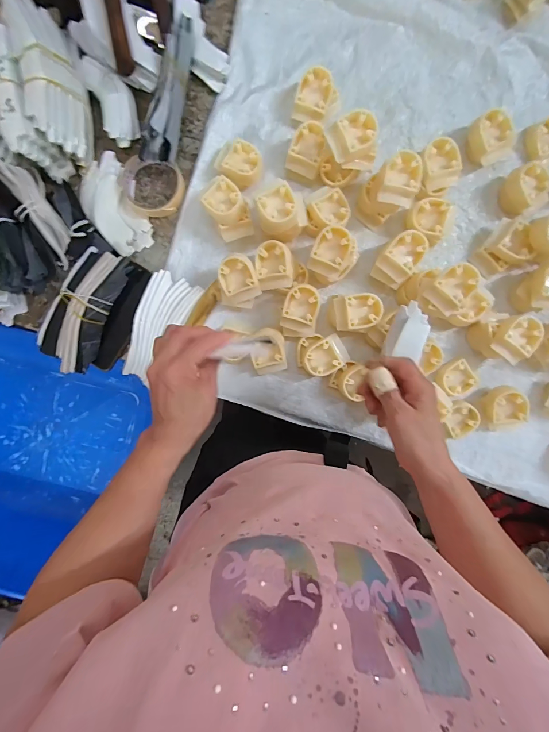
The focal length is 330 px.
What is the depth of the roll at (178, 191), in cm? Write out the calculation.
Opposite edges: (119, 185), (185, 185)
Real size ≈ 9.5 cm
Apparent size = 185 - 119 = 66 px
Depth = focal length × real size / apparent size = 330 × 9.5 / 66 = 47.5 cm
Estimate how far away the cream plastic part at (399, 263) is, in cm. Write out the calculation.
Opposite edges: (416, 231), (383, 283)
Real size ≈ 8.5 cm
Apparent size = √((416 - 383)² + (283 - 231)²) = 62 px
Depth = focal length × real size / apparent size = 330 × 8.5 / 62 = 45.2 cm
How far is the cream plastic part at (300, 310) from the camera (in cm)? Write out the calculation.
Opposite edges: (300, 284), (300, 337)
Real size ≈ 7.4 cm
Apparent size = 337 - 284 = 53 px
Depth = focal length × real size / apparent size = 330 × 7.4 / 53 = 46.1 cm
